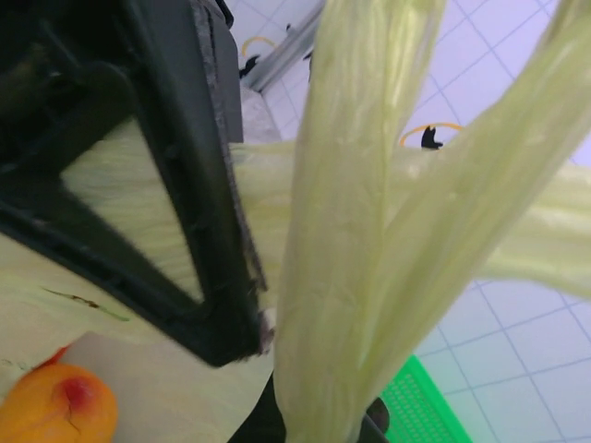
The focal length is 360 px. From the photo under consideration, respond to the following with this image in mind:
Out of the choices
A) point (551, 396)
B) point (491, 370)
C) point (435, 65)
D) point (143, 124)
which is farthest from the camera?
point (435, 65)

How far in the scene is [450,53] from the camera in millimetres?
555

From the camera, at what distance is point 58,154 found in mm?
76

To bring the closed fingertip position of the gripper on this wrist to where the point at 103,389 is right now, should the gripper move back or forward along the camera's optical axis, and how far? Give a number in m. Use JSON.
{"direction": "forward", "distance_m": 0.148}

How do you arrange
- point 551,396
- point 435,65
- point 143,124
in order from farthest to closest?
point 435,65 → point 551,396 → point 143,124

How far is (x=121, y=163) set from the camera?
0.083m

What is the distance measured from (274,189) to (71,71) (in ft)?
0.143

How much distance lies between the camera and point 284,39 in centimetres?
72.8

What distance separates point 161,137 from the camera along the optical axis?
6.5cm

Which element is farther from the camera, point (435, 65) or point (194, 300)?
point (435, 65)

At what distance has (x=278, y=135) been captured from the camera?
0.727 m

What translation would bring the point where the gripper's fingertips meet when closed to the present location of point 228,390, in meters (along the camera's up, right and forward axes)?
(-0.138, -0.074, 0.273)

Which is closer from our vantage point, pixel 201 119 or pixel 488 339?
pixel 201 119

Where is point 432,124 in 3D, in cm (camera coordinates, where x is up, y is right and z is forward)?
(15.5, 21.1, 56.8)

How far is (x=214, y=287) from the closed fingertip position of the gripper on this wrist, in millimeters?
35

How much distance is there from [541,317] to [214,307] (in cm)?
52.3

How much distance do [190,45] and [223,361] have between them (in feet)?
0.219

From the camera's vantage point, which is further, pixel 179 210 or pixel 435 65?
pixel 435 65

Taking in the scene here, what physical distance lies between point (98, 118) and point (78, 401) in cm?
22.1

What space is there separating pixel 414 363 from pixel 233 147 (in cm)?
46.6

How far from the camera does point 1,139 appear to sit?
0.072 metres

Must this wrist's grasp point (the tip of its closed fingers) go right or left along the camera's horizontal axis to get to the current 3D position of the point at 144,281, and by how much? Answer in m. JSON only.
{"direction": "left", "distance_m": 0.036}

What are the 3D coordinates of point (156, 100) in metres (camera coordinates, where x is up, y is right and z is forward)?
(0.021, -0.025, 0.063)

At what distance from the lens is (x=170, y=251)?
0.086 metres

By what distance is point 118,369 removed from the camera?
303 mm

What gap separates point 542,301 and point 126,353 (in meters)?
0.493

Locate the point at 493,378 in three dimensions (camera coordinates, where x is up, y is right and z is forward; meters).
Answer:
(-0.218, 0.270, 0.496)
